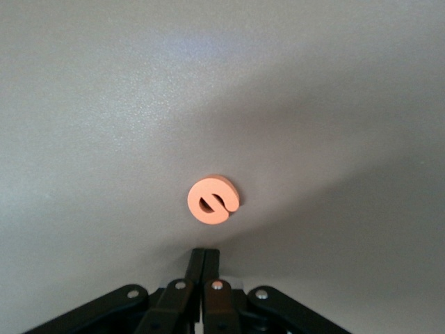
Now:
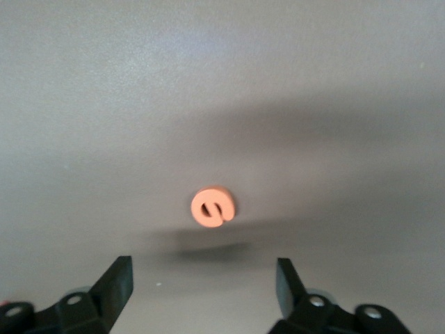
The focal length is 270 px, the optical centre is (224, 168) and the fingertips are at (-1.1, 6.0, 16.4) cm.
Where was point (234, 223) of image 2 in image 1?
[243, 213]
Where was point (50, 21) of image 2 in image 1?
out of view
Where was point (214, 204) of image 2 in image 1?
[214, 196]
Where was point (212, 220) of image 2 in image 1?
[215, 215]
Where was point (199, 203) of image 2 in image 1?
[196, 197]
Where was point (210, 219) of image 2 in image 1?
[213, 214]
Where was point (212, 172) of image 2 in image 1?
[209, 163]
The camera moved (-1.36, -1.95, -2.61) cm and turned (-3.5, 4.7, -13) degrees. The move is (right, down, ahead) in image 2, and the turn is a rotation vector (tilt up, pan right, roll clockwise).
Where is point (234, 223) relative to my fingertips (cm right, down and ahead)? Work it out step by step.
Match in image 1: (243, 213)
Lens distortion: small
With the camera's turn undone = (243, 213) rotated by (3.5, -4.7, 13) degrees = (212, 197)
Disparity in y = 197 - 223 = -26 px
Pixels from centre = 197 - 168 = 29 px
Depth = (focal length · move down - pixels from centre · move ahead) / disparity = (270 · (-1.95) - 29 · (-2.61)) / (-26) = (-526.5 - (-75.69)) / (-26) = -450.81 / (-26) = 17.3 cm
Right of the camera = (x - centre x) · depth / focal length = (234 - 224) · 17.3 / 270 = 0.6 cm
Down from the camera = (y - centre y) · depth / focal length = (223 - 168) · 17.3 / 270 = 3.5 cm
Offset = (right, down, depth) - fingertips = (0.6, 3.5, 17.3) - (-1.1, 6.0, 16.4) = (1.7, -2.5, 0.9) cm
Would the fingertips close on that exact spot? no
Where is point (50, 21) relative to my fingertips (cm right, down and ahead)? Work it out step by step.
Match in image 1: out of view, so can't triangulate
Depth by eye ≈ 15.4 cm
Right of the camera = (x - centre x) · depth / focal length = (50 - 224) · 15.4 / 270 = -9.9 cm
Down from the camera = (y - centre y) · depth / focal length = (21 - 168) · 15.4 / 270 = -8.4 cm
Offset = (right, down, depth) - fingertips = (-9.9, -8.4, 15.4) - (-1.1, 6.0, 16.4) = (-8.8, -14.4, -1.0) cm
Would the fingertips close on that exact spot? no
